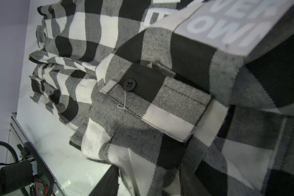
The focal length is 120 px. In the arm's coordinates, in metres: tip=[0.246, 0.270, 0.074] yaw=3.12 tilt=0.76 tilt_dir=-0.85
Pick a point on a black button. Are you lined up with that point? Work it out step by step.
Black button: pixel (129, 84)
Going straight down, the gripper lands at: (146, 170)
Offset right in the picture ≈ -0.016 m
Offset up in the picture ≈ 0.067 m
Picture right, in the arm's axes = (cos(yaw), sin(yaw)) = (cos(3.12), sin(3.12)) = (-1.000, 0.022)
Picture up, in the arm's axes = (-sin(yaw), cos(yaw)) = (-0.022, -1.000)
Move = offset right × picture right + offset up × picture up = -0.016 × (-1.000, 0.022) + 0.067 × (-0.022, -1.000) = (0.015, -0.067) m
Goal = tip + move = (0.246, 0.270) + (0.015, -0.067) = (0.261, 0.203) m
Distance to move = √(0.015² + (-0.067)²) = 0.069 m
Lined up (within 0.02 m)? 0.069 ≥ 0.02, so no
